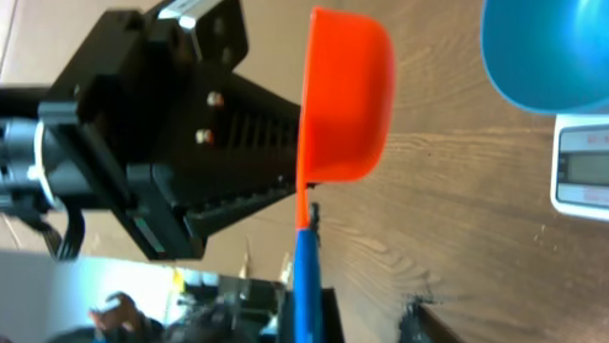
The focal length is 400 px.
The depth of the point at (363, 331) is 562 millimetres.
Weighing the point at (242, 118) against the point at (490, 212) for camera distance, the nearer is the point at (242, 118).
The point at (96, 232) is at a depth of 909 millimetres.
The distance from the camera to the point at (292, 219) comes out to 1007 millimetres.
Relative to the camera, the point at (354, 149) sits at a depth of 126 millimetres.
Straight-line distance, the point at (96, 232) to the point at (363, 331): 657 millimetres.
Along the camera's viewing axis, the point at (480, 212) is 390 millimetres out.
